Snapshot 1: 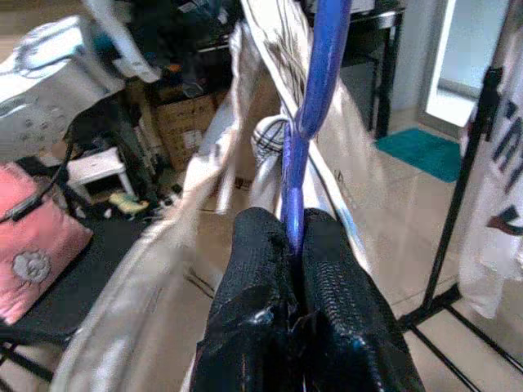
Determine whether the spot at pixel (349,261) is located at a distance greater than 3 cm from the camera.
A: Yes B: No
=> A
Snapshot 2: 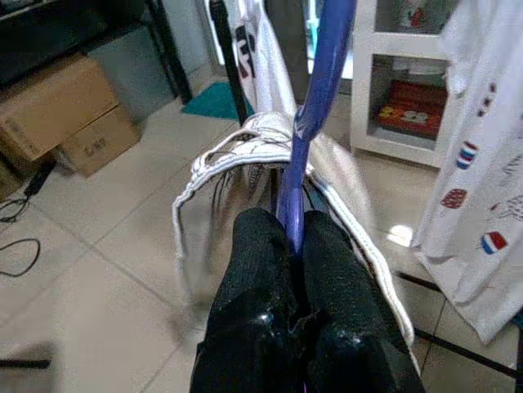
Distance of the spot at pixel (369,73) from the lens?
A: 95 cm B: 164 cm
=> A
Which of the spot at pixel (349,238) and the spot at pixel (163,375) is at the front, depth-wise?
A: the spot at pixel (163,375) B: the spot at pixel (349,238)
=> B
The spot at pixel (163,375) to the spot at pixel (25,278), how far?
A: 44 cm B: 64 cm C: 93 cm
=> B
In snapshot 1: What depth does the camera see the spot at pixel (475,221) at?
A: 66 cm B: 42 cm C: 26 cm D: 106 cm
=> A
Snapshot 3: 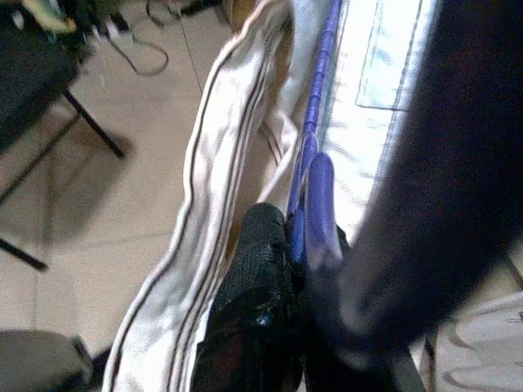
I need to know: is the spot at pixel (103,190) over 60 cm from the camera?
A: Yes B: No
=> A
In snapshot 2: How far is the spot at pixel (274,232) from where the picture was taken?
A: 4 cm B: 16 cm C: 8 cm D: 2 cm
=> C
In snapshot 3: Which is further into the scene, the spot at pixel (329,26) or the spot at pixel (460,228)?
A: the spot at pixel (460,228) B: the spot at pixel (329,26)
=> B
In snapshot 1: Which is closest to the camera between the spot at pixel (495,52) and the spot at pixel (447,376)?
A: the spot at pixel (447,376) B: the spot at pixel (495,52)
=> B
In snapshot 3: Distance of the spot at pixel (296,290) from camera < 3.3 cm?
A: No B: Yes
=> A
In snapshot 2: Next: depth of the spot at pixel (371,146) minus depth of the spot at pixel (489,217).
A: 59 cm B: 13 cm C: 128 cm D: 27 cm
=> A
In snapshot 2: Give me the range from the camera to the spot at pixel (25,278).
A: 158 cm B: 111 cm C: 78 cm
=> B
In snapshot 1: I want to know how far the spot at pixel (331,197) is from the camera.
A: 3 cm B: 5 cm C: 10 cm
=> C
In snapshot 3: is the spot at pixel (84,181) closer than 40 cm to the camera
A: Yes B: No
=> B
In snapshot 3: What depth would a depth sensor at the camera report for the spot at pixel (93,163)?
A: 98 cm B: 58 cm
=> A
